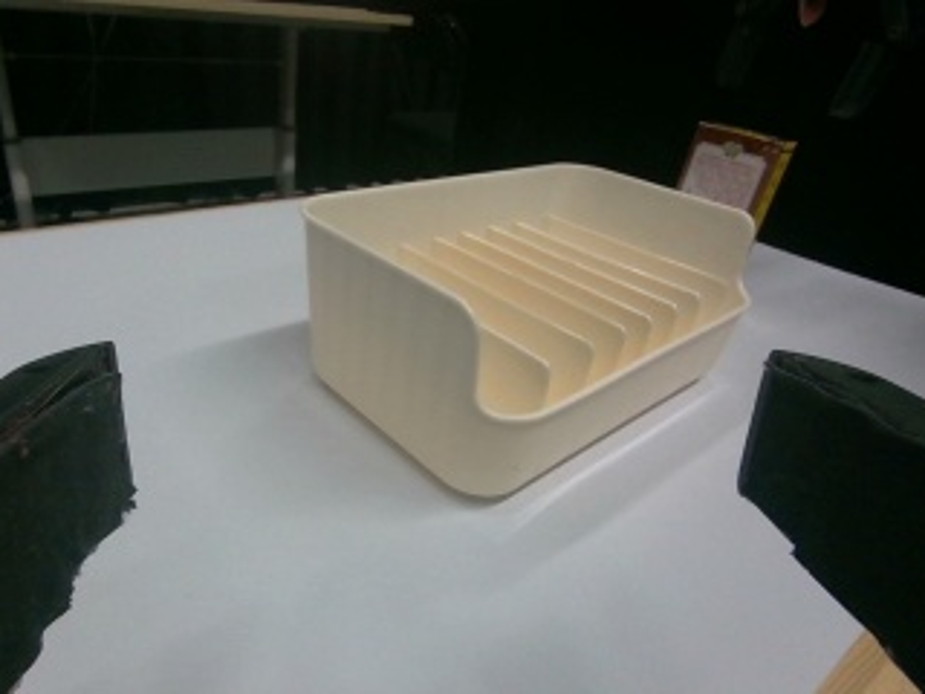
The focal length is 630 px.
How wide is the tray at <406, 345>, so I know how far to open the claw? Use centimeters. Digits only.
22.2
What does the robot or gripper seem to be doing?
It seems to be approaching a cream-coloured rack on a table with its jaws open.
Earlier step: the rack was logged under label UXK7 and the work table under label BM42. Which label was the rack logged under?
UXK7
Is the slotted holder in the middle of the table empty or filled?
The slotted holder looks empty.
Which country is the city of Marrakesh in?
Morocco
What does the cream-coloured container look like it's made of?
It looks like it's made of moulded plastic.
